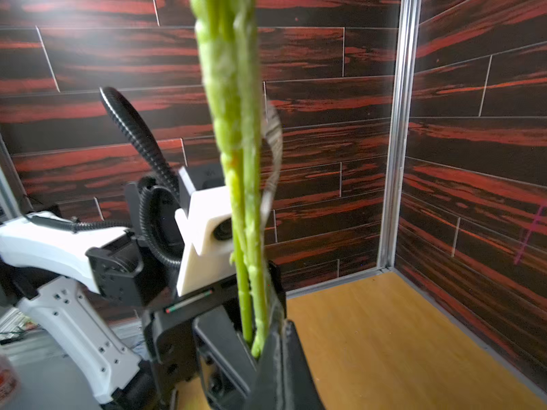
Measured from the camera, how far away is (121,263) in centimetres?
23.3

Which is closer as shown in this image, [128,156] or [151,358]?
[151,358]

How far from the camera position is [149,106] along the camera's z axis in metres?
0.546

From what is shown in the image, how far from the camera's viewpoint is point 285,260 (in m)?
0.784

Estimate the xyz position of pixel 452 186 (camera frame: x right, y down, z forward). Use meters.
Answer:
(0.460, -0.045, 0.583)

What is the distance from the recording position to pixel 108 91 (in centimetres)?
14.6

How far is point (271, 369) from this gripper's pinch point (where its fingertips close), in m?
0.026

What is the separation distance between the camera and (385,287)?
76.1cm

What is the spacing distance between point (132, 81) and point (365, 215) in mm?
771

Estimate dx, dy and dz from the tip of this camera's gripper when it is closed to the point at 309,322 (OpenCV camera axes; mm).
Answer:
(103, 267, 569)

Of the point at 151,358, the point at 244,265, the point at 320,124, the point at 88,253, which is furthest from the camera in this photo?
the point at 320,124

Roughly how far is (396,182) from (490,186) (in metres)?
0.276

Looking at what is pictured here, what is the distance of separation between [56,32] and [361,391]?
0.934m

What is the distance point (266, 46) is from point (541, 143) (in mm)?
588

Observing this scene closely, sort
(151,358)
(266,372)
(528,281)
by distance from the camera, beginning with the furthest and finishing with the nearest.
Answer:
(528,281), (151,358), (266,372)

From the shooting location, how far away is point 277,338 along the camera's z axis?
8.3 centimetres

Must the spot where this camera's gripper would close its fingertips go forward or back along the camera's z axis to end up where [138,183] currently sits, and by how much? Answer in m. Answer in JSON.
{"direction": "forward", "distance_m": 0.094}

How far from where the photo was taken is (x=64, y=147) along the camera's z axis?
53.0cm

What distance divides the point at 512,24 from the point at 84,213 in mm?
991

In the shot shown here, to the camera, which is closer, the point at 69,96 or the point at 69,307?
the point at 69,307

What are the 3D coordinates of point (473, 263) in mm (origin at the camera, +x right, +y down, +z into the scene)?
(495, 135, 561)

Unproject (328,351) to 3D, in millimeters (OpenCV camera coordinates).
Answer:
(140, 343, 579)

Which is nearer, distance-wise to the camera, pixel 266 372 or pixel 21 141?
pixel 266 372

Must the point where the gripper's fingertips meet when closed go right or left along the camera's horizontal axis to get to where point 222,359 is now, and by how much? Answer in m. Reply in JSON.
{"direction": "left", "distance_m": 0.030}

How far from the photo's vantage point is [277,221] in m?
0.730

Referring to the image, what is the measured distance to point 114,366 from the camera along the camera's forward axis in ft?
1.196

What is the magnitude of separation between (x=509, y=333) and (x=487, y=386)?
4.86 inches
